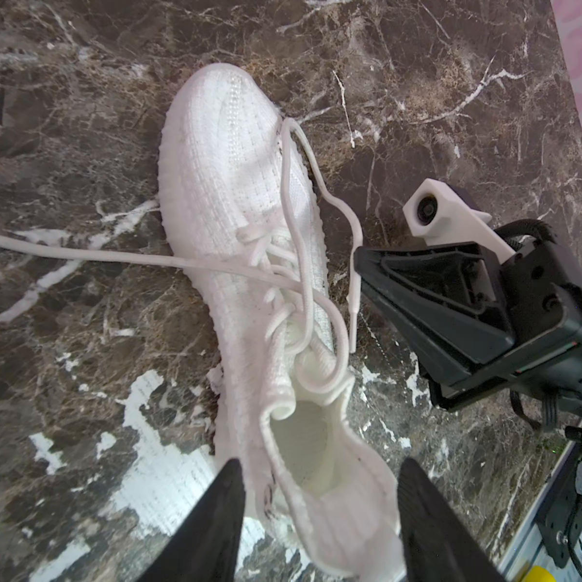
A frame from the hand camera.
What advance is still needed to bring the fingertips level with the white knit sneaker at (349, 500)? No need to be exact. I'd say 2 cm.
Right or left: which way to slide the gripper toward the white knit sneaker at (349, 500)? Right, I think.
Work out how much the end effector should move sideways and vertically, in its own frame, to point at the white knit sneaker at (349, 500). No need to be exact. It's 1 cm to the right and 5 cm down.
